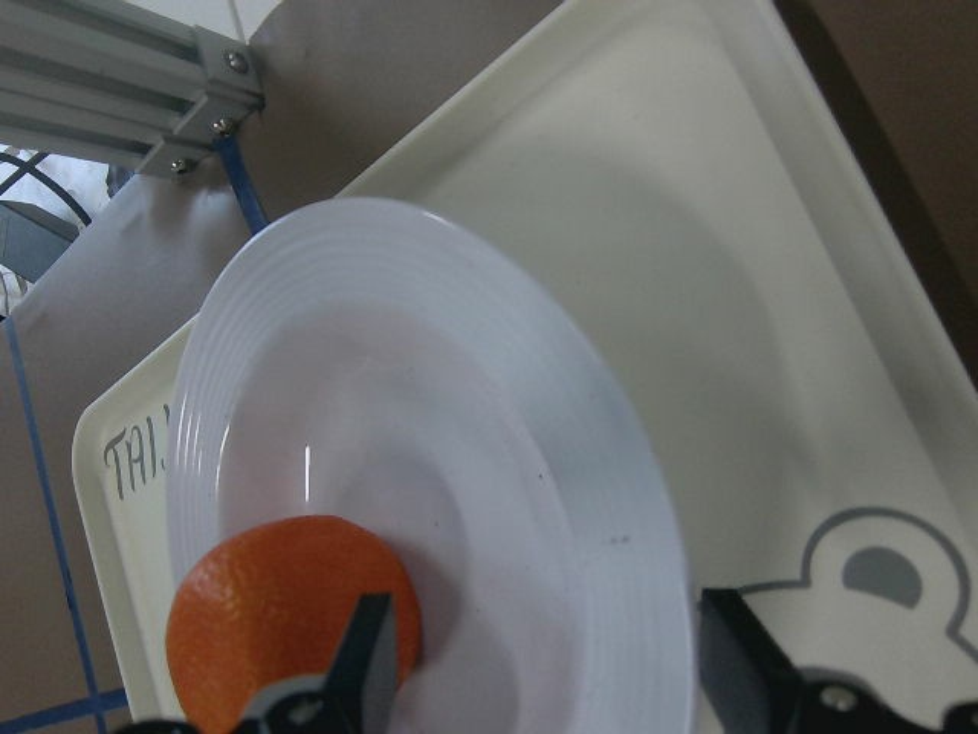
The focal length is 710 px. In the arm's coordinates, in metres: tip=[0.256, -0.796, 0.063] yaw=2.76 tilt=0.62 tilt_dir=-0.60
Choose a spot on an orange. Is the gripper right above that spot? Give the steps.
Orange: at (263, 607)
Where the gripper would land: (593, 601)
Offset right in the image: about -0.084 m
Offset up in the image: about -0.006 m
Image right, in the arm's axes = (cos(yaw), sin(yaw)) = (cos(2.76), sin(2.76)) = (-0.928, 0.372)
Image up, in the arm's axes = (-sin(yaw), cos(yaw)) = (-0.372, -0.928)
Move = offset right * image right + offset up * image up = -0.084 * (-0.928, 0.372) + (-0.006) * (-0.372, -0.928) = (0.080, -0.026) m
New position = tip + move = (0.256, -0.796) + (0.080, -0.026) = (0.336, -0.822) m
Length of the move = sqrt(0.080^2 + (-0.026)^2) = 0.084 m
Lined up (within 0.02 m)? 0.084 >= 0.02, so no
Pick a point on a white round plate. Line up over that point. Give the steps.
White round plate: at (382, 375)
Where the gripper would land: (593, 601)
Offset right in the image: about -0.083 m
Offset up in the image: about 0.059 m
Image right, in the arm's axes = (cos(yaw), sin(yaw)) = (cos(2.76), sin(2.76)) = (-0.928, 0.372)
Image up, in the arm's axes = (-sin(yaw), cos(yaw)) = (-0.372, -0.928)
Move = offset right * image right + offset up * image up = -0.083 * (-0.928, 0.372) + 0.059 * (-0.372, -0.928) = (0.055, -0.086) m
New position = tip + move = (0.256, -0.796) + (0.055, -0.086) = (0.311, -0.882) m
Length of the move = sqrt(0.055^2 + (-0.086)^2) = 0.102 m
Lined up before moving (within 0.02 m)? 0.102 >= 0.02, so no
